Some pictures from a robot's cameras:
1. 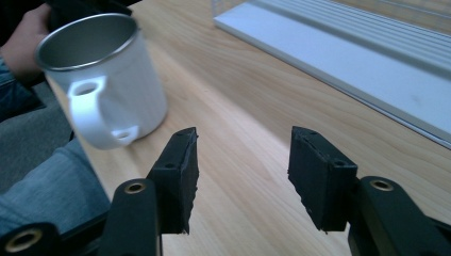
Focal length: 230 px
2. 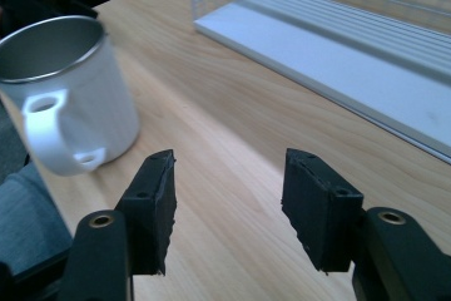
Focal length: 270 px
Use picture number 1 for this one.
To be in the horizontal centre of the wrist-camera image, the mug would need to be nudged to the right.
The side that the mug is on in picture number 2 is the left.
